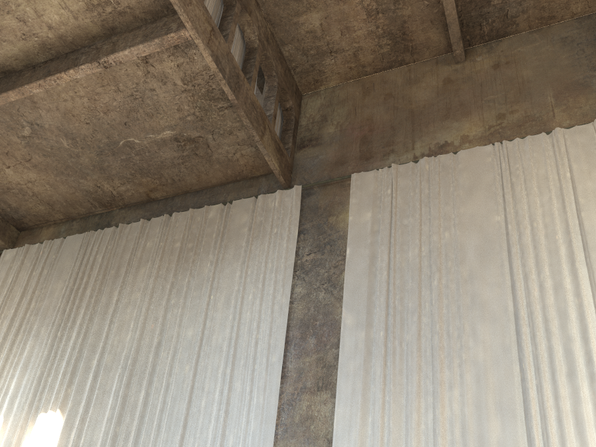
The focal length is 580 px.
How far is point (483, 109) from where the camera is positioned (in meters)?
10.8

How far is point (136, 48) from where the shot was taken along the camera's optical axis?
30.8 feet

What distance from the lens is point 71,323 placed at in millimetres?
11341

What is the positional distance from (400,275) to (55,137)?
24.2 feet

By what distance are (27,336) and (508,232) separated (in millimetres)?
9359

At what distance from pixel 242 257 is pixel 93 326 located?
331 centimetres

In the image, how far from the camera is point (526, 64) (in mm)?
11104

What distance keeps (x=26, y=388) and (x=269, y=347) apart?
5092 mm

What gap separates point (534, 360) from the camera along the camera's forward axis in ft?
24.5

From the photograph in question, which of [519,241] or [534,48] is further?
[534,48]

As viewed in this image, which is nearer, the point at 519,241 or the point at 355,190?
the point at 519,241

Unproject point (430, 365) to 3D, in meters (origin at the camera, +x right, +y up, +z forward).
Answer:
(1.85, -1.98, 7.95)

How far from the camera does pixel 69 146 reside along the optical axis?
39.2 ft

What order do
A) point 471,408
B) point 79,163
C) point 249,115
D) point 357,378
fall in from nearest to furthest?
point 471,408 < point 357,378 < point 249,115 < point 79,163

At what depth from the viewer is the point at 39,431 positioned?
9.97m

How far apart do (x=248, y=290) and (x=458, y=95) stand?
17.6 feet

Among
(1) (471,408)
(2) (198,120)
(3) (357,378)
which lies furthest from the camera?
(2) (198,120)

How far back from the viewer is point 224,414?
8657mm

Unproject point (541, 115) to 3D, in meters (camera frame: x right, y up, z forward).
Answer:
(4.11, 1.80, 10.20)

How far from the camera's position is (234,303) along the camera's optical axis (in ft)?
32.8

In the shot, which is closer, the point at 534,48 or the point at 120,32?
the point at 120,32

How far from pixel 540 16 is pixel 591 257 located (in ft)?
17.8

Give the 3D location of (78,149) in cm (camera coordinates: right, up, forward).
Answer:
(-440, 146, 1200)
